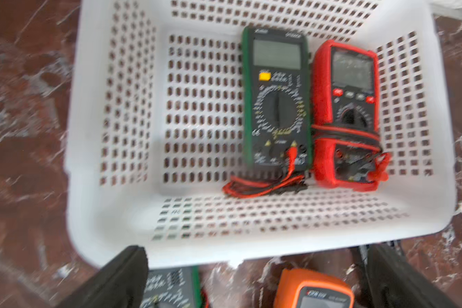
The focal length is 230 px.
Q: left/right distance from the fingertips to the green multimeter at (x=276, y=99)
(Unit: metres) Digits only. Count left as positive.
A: -0.025
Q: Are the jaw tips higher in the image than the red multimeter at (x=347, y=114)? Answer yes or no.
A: no
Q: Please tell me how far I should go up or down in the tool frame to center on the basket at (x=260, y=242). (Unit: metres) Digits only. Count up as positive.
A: -0.069
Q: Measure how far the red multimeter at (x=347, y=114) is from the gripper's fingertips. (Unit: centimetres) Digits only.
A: 21.9
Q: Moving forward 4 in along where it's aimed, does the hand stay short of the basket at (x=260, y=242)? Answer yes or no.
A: no
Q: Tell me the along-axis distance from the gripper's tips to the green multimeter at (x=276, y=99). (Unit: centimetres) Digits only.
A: 19.9
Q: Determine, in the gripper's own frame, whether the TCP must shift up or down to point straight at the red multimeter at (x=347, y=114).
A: down
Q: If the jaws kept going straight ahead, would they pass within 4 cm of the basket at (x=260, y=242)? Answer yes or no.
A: no
